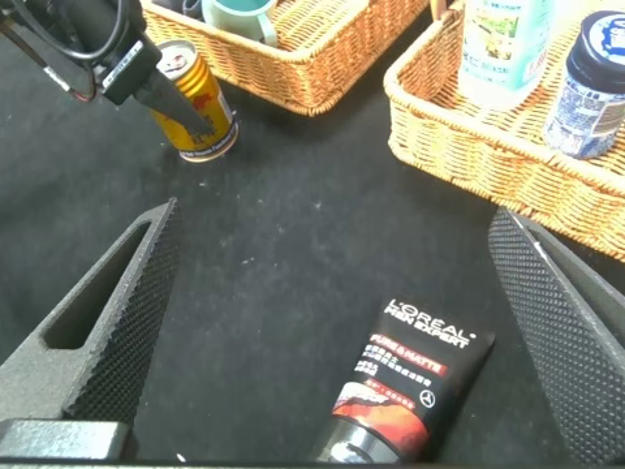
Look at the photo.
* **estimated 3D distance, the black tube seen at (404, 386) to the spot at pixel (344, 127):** 24.5 cm
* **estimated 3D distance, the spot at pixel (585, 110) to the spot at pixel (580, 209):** 6.7 cm
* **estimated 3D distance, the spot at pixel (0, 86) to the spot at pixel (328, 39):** 48.2 cm
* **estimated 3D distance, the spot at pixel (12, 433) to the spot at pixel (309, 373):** 23.2 cm
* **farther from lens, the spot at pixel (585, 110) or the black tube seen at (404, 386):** The spot at pixel (585, 110)
